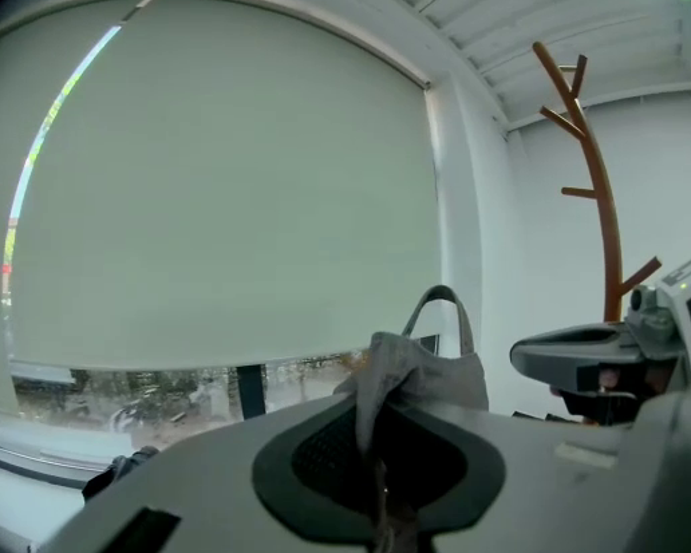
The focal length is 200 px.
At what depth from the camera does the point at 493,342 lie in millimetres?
876

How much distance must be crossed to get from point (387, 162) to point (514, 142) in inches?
66.94

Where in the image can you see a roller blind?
(228,180)

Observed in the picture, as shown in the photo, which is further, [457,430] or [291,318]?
[291,318]

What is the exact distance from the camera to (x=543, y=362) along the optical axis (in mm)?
110

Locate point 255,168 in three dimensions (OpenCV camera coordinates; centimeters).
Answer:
(-28.2, -33.8, 57.4)

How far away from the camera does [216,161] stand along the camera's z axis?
1.691 feet

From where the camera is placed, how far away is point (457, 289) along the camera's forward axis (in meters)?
0.947

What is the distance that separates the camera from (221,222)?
522mm

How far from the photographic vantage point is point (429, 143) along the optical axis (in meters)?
1.057

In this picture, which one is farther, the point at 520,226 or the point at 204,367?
the point at 520,226

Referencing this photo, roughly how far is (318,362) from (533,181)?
220.4 cm

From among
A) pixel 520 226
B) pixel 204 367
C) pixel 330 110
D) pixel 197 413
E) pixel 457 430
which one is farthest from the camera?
pixel 520 226

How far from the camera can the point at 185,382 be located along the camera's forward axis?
1.867 feet

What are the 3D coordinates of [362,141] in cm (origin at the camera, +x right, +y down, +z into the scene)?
(6.3, -58.6, 79.2)

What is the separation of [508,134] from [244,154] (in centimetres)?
232.8

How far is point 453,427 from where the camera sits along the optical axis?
58 millimetres

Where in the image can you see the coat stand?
[597, 180]

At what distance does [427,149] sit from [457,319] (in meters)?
0.992
